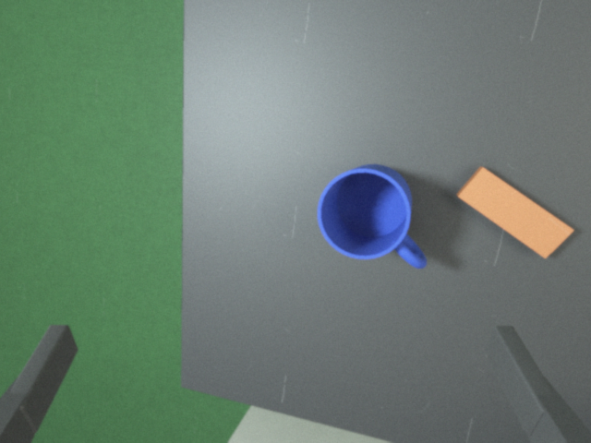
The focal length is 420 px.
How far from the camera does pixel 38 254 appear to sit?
157.8 cm

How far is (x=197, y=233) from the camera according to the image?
1.718 feet

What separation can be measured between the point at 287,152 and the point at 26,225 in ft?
4.938

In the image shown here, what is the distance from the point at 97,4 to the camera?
132.1 centimetres

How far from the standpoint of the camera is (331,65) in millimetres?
444

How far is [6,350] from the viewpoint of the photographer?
1723 mm

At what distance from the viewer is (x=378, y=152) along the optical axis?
17.60 inches

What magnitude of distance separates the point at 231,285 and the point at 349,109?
254 mm

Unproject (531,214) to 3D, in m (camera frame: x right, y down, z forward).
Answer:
(0.219, -0.006, 0.402)

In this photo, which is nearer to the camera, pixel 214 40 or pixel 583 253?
pixel 583 253

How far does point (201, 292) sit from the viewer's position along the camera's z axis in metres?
0.537

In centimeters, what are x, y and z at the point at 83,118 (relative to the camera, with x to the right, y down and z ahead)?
(-72.9, -35.4, 141.2)

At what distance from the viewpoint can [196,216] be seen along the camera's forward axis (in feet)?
1.706

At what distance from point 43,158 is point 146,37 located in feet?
1.968

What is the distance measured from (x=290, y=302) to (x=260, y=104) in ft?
0.766
